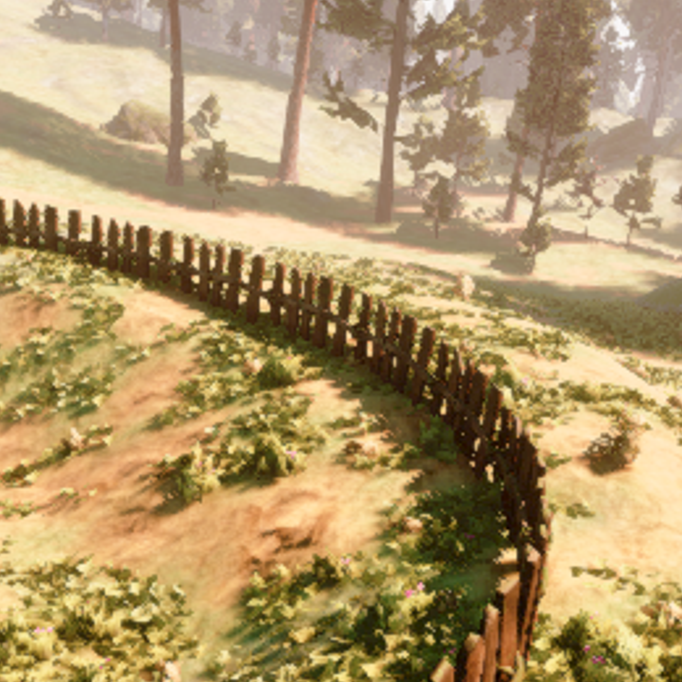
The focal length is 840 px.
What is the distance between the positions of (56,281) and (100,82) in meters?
64.3

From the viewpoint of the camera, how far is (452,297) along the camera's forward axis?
20117mm

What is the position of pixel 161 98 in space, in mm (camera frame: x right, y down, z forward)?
(-14802, -20356, 76553)

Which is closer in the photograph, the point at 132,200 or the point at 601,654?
the point at 601,654

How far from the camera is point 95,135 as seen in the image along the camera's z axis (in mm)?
61671

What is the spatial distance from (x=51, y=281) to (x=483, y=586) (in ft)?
41.4

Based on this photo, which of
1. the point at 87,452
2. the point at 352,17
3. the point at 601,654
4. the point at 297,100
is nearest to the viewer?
the point at 601,654

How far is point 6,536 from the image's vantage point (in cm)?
1212

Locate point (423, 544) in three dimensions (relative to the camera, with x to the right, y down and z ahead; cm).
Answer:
(101, 243, 974)

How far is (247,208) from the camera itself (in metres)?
51.1

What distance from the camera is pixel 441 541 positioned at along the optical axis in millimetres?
9392

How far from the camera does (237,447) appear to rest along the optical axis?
1290 cm

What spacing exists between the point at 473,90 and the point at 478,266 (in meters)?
21.9

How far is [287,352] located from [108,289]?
4600 millimetres

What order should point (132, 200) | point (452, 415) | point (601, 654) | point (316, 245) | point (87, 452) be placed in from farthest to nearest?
point (132, 200) > point (316, 245) > point (87, 452) > point (452, 415) > point (601, 654)

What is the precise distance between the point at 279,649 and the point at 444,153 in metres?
57.4

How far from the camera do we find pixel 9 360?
16.5m

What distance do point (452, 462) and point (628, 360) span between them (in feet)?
40.9

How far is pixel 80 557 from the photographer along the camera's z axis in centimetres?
1156

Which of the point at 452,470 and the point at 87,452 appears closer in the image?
the point at 452,470

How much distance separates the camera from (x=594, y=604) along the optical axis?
8.19 m

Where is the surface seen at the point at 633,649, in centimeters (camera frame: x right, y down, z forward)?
(253, 266, 678)

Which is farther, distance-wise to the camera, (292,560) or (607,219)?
(607,219)
